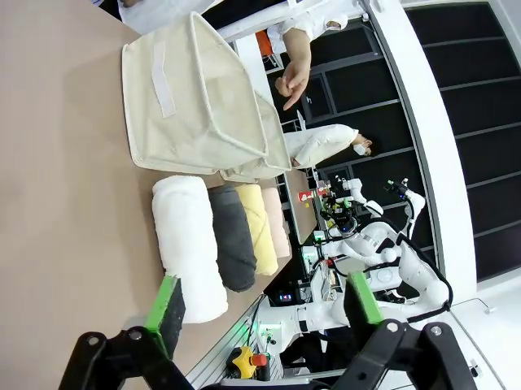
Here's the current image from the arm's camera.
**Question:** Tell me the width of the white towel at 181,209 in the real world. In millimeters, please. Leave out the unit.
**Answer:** 81

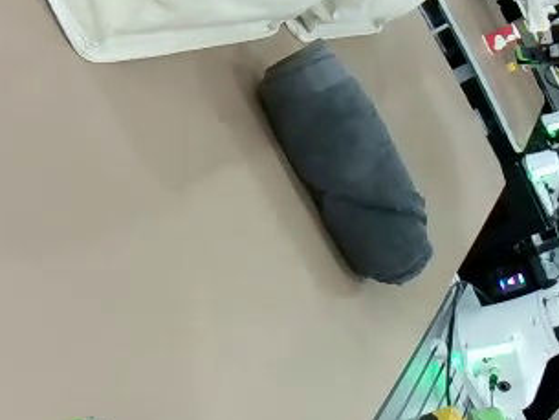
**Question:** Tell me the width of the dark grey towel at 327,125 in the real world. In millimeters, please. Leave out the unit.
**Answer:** 79

